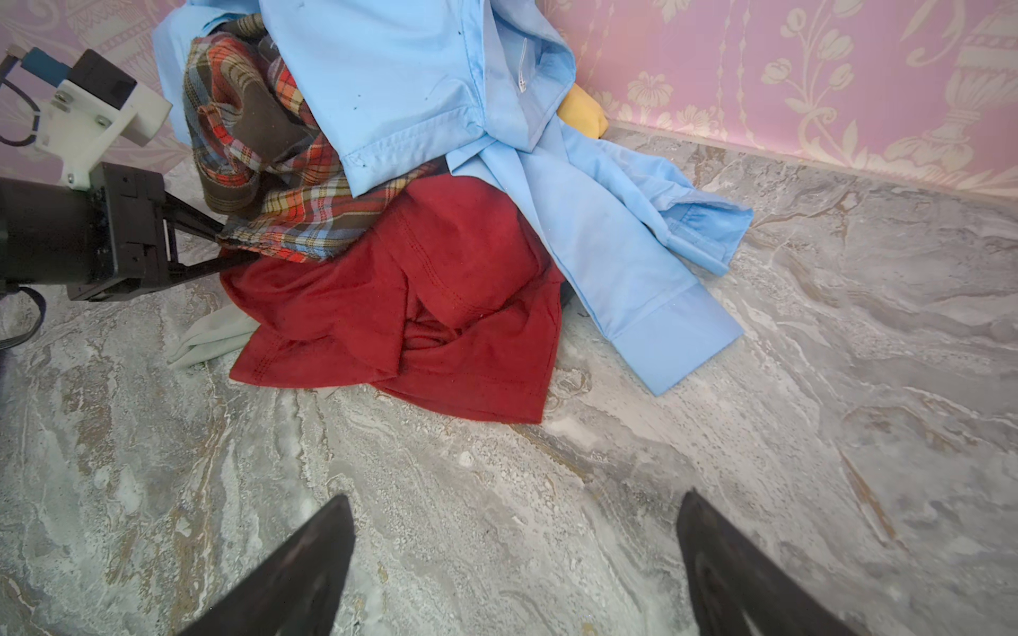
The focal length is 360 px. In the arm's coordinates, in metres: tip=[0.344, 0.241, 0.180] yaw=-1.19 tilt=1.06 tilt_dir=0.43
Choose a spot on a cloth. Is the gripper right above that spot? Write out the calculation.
Cloth: pixel (440, 286)
Where the gripper would land: (531, 543)
Gap right in the image ≈ -0.061 m
Gap up in the image ≈ 0.157 m
Image right, in the arm's axes = (cos(yaw), sin(yaw)) = (cos(-1.19), sin(-1.19)) = (0.372, -0.928)
Image up, in the arm's axes = (-sin(yaw), cos(yaw)) = (0.928, 0.372)
Move = gap right × image right + gap up × image up = -0.061 × (0.372, -0.928) + 0.157 × (0.928, 0.372) = (0.123, 0.115) m
Target = tip + move = (0.344, 0.241) + (0.123, 0.115) = (0.467, 0.356) m
Distance to move = √(0.123² + 0.115²) = 0.168 m
Lined up (within 0.02 m)? 0.168 ≥ 0.02, so no
